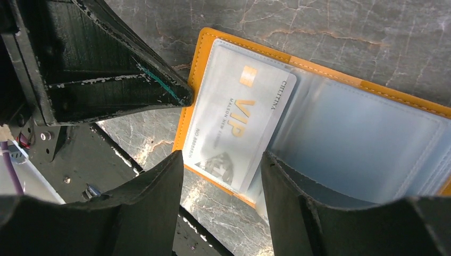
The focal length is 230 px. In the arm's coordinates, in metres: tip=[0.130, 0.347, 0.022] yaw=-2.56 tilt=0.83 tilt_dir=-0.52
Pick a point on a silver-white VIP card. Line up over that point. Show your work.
Silver-white VIP card: pixel (246, 86)
Going straight down, the gripper lands at: (225, 152)
Gap right in the image ≈ 0.015 m
Gap up in the image ≈ 0.044 m
Image right, in the arm's axes = (cos(yaw), sin(yaw)) = (cos(-2.56), sin(-2.56)) = (-0.836, -0.549)
Image up, in the arm's axes = (-sin(yaw), cos(yaw)) = (0.549, -0.836)
Move = gap right * image right + gap up * image up = 0.015 * (-0.836, -0.549) + 0.044 * (0.549, -0.836) = (0.012, -0.045) m
New position = tip + move = (0.130, 0.347) + (0.012, -0.045) = (0.142, 0.302) m
Length of the move = sqrt(0.012^2 + (-0.045)^2) = 0.047 m
Already lined up (within 0.02 m)? 0.047 >= 0.02, so no
